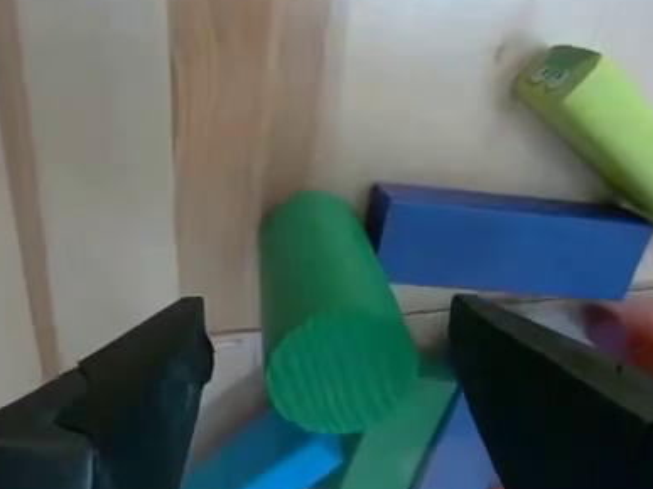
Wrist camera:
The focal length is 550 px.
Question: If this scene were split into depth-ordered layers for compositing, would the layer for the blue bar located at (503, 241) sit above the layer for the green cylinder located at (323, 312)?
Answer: no

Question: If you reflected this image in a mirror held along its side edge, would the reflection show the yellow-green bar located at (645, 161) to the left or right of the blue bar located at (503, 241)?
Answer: left

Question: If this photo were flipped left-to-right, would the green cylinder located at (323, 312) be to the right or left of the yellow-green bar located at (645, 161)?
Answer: right

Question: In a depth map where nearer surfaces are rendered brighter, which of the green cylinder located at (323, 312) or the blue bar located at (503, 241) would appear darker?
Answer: the blue bar

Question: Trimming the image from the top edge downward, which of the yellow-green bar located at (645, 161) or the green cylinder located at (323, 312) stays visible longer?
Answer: the green cylinder

